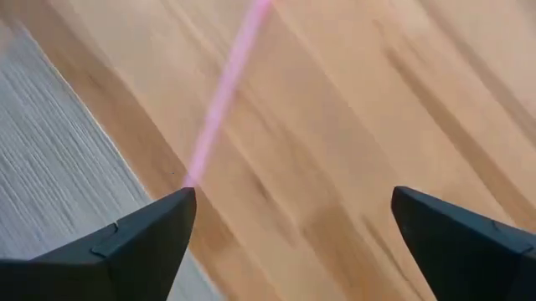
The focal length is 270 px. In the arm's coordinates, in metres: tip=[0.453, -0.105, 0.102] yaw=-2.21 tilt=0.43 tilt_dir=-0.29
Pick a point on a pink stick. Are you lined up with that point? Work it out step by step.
Pink stick: at (222, 99)
Where the gripper would land: (305, 181)
Gap right in the picture ≈ -0.064 m
Gap up in the picture ≈ 0.064 m
Picture right, in the arm's axes = (cos(yaw), sin(yaw)) = (cos(-2.21), sin(-2.21)) = (-0.597, -0.803)
Picture up, in the arm's axes = (-sin(yaw), cos(yaw)) = (0.803, -0.597)
Move = gap right × picture right + gap up × picture up = -0.064 × (-0.597, -0.803) + 0.064 × (0.803, -0.597) = (0.090, 0.013) m
New position = tip + move = (0.453, -0.105) + (0.090, 0.013) = (0.543, -0.092) m
Distance to move = √(0.090² + 0.013²) = 0.091 m
Lined up (within 0.02 m)? 0.091 ≥ 0.02, so no
